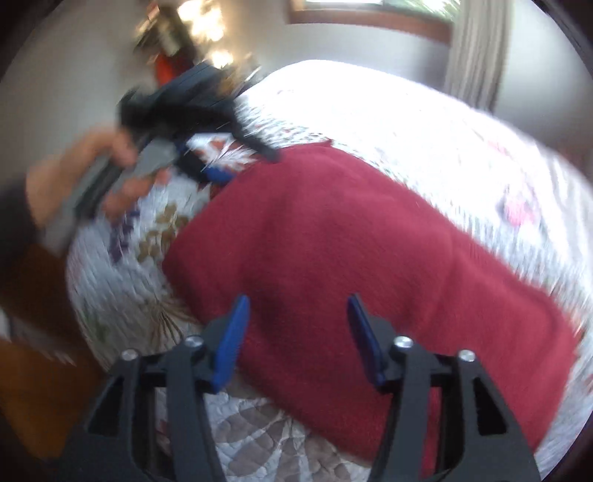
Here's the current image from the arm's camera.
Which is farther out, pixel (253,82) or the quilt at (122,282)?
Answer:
pixel (253,82)
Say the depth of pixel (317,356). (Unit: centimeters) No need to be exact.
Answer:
15 cm
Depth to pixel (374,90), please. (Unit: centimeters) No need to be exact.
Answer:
76 cm
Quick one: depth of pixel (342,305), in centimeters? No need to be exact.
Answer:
17 cm
